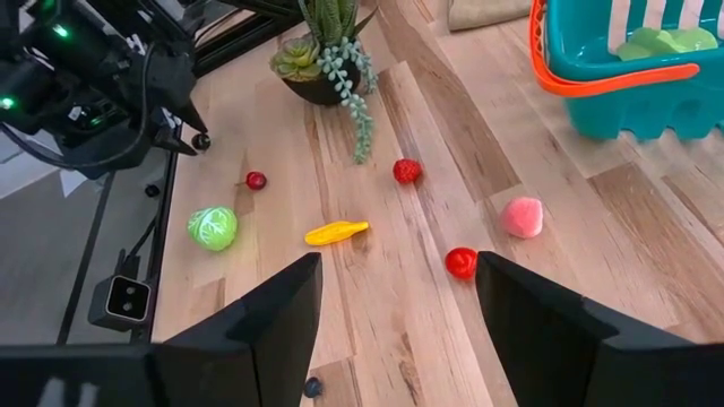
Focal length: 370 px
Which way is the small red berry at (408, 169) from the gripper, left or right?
My answer: right.
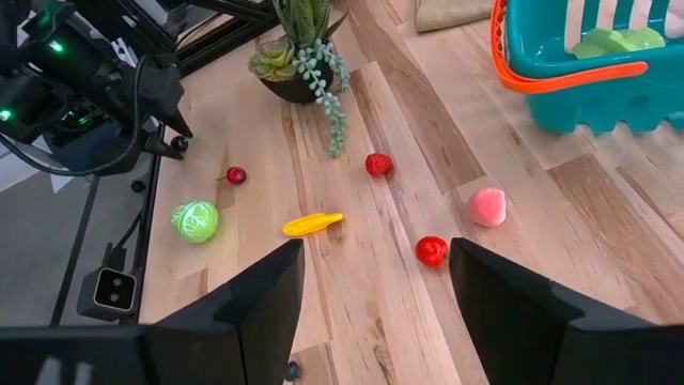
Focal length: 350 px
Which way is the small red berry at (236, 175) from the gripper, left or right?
My answer: left.
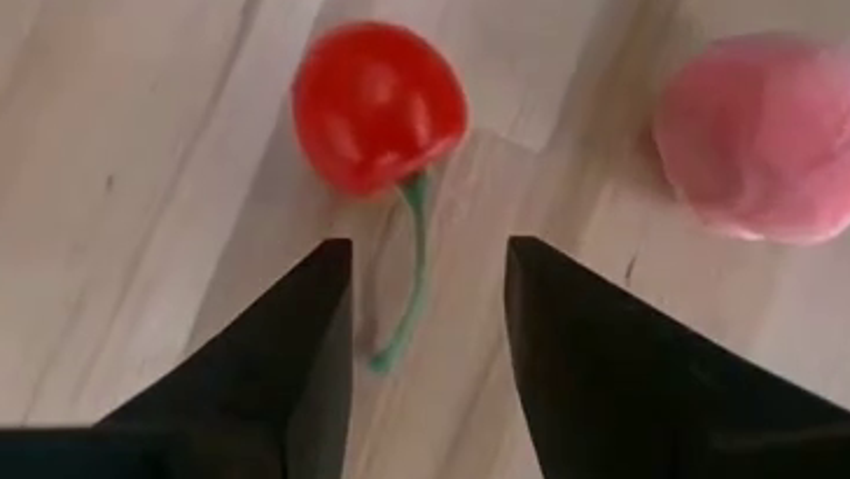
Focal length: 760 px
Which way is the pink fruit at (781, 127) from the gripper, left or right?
My answer: right.
